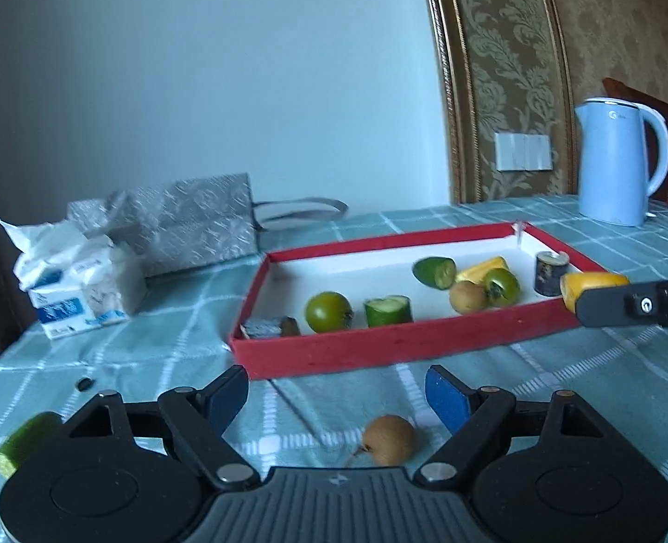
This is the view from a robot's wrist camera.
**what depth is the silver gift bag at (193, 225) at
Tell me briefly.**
Looks like 455 mm.

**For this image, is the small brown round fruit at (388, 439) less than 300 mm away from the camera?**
Yes.

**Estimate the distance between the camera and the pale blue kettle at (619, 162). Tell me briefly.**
Estimated at 433 mm.

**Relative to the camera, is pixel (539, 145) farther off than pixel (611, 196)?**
Yes.

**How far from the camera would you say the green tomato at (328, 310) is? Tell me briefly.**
Around 251 mm.

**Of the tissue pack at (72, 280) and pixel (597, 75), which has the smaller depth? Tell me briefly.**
That would be the tissue pack at (72, 280).

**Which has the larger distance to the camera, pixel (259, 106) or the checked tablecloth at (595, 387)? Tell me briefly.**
That would be pixel (259, 106).

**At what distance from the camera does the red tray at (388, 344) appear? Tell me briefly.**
Approximately 213 mm.

